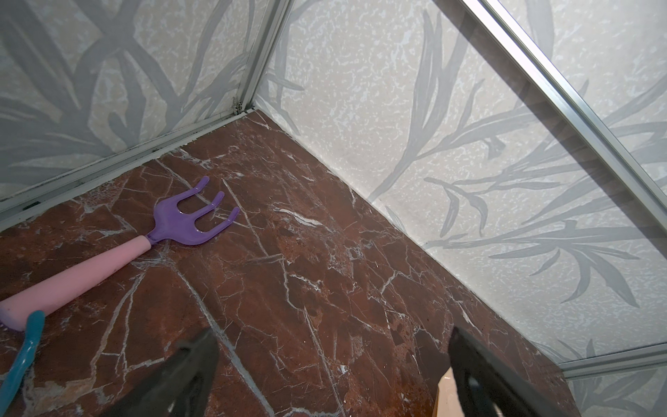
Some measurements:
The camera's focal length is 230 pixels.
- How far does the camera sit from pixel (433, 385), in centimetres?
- Around 38.9 centimetres.
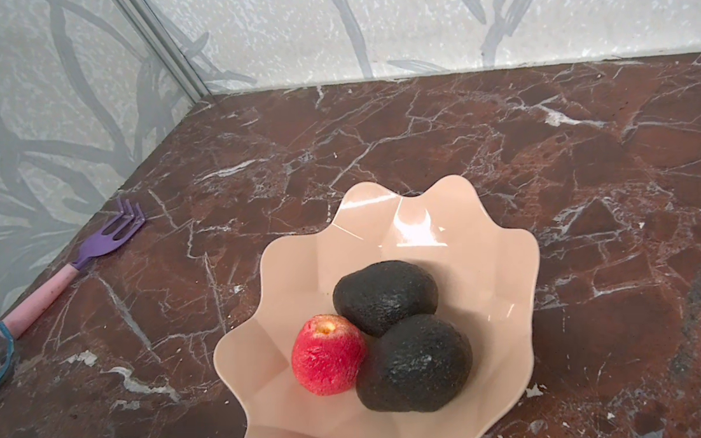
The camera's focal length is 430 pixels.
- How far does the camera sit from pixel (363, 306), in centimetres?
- Around 33.8 centimetres.
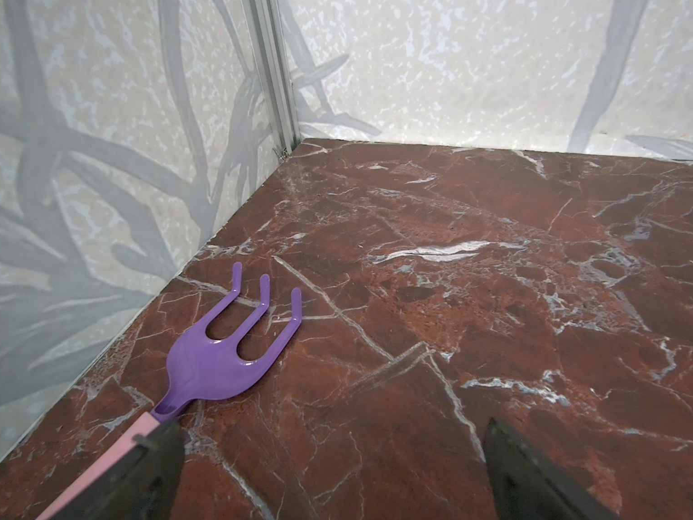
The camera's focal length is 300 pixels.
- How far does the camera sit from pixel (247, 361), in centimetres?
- Around 19.8 centimetres.
